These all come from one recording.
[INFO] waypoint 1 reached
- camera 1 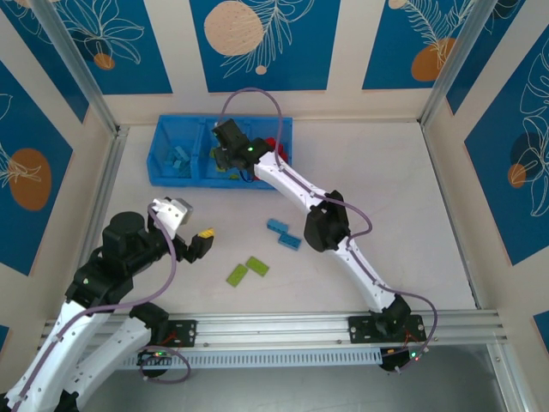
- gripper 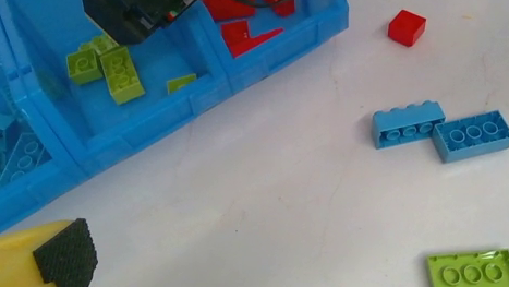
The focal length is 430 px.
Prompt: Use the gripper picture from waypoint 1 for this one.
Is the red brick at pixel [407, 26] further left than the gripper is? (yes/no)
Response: No

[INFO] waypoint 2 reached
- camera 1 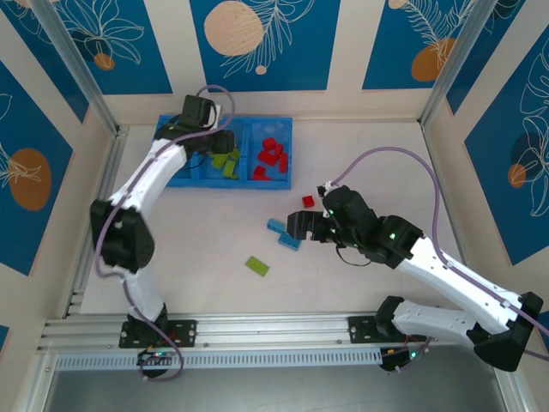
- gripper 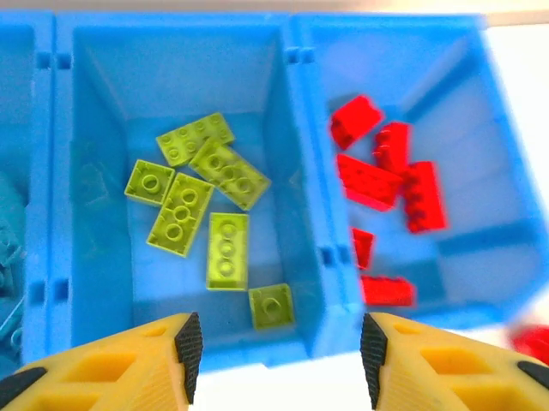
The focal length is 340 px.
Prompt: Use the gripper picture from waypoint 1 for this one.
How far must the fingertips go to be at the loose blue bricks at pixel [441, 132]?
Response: 33.4 centimetres

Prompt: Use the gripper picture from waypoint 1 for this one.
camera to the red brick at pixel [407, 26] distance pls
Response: 48.0 centimetres

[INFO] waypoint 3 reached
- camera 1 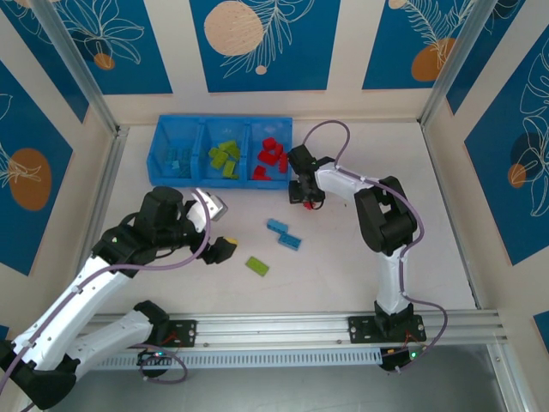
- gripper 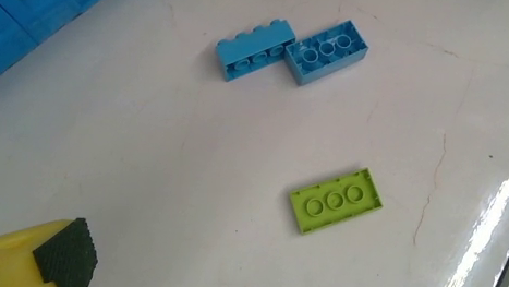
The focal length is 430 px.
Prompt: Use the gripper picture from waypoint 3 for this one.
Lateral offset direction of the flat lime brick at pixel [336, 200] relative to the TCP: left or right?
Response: Right

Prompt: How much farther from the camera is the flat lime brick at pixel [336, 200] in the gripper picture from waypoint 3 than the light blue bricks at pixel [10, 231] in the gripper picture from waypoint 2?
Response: 6.4 centimetres

